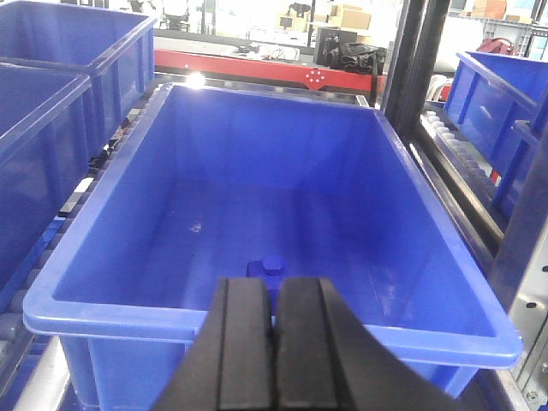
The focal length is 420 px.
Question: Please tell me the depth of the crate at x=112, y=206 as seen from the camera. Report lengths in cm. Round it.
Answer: 41 cm

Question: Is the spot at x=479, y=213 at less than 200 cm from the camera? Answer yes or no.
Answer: yes

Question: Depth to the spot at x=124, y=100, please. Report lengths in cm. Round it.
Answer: 85 cm

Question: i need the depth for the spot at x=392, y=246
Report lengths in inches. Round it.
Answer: 21 in

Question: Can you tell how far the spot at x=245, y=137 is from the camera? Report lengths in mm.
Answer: 708 mm

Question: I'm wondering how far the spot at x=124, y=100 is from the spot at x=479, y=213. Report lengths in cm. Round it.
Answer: 69 cm

